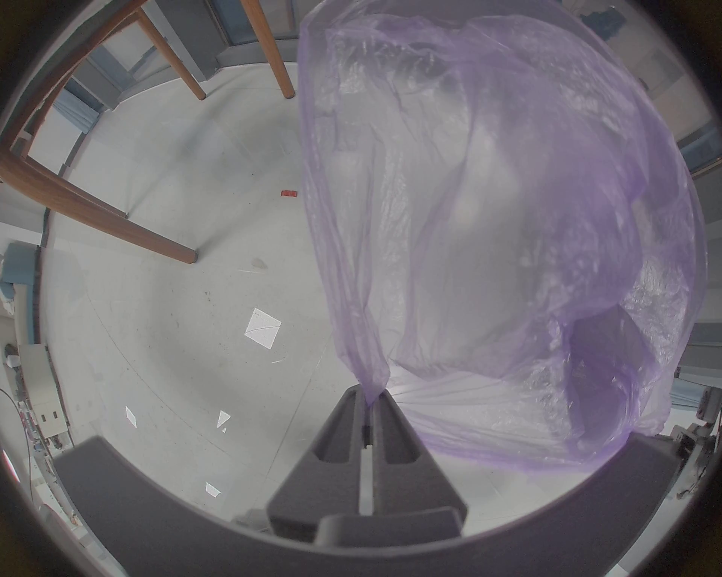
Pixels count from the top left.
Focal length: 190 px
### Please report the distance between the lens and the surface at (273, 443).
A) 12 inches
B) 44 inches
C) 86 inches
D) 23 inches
A

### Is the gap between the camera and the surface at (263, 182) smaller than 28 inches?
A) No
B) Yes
B

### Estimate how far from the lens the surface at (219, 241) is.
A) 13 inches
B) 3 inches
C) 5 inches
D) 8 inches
A

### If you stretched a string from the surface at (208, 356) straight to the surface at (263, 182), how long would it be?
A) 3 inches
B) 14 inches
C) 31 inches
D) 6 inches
B

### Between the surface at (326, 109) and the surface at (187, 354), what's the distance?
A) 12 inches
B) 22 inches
B

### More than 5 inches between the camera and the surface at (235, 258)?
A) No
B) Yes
B

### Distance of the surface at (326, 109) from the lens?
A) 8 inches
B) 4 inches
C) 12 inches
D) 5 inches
C

